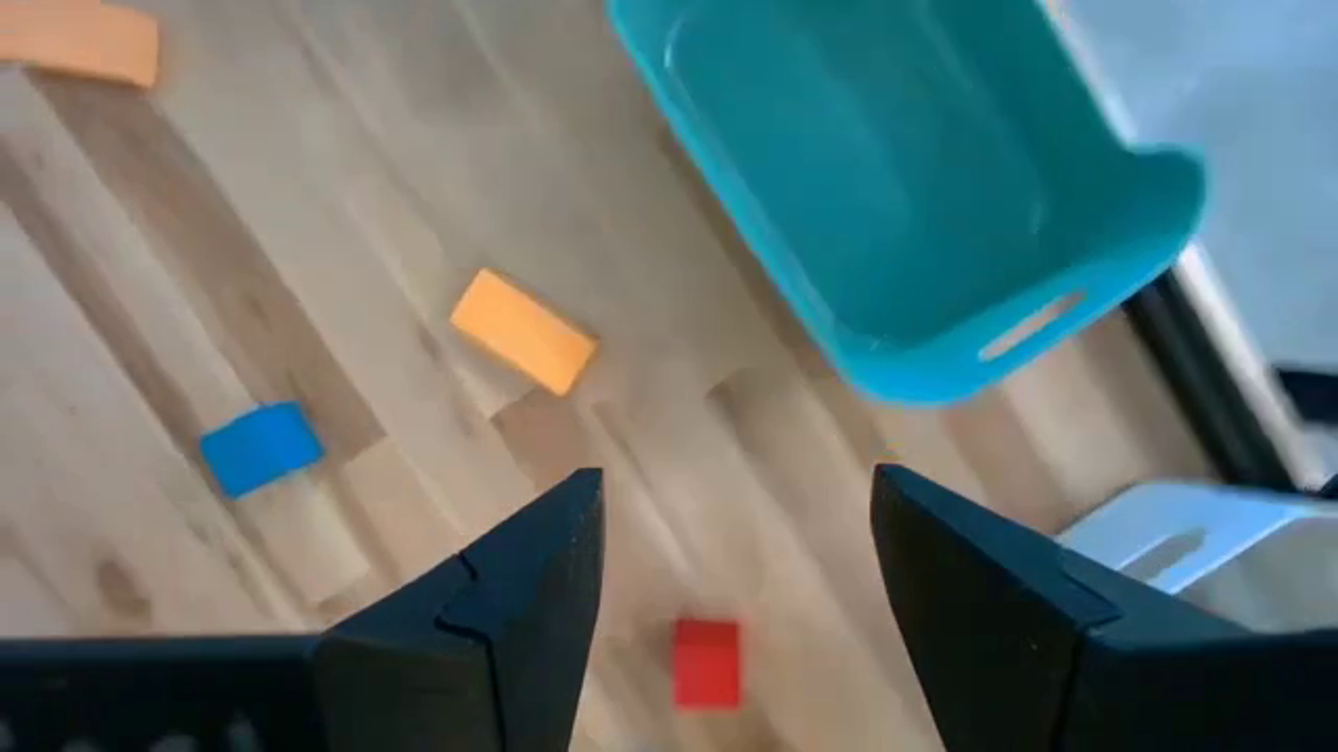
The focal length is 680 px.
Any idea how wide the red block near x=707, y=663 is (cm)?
3.2
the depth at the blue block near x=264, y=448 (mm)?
290
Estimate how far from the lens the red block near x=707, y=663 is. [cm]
30.1
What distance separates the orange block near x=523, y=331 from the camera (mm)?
301
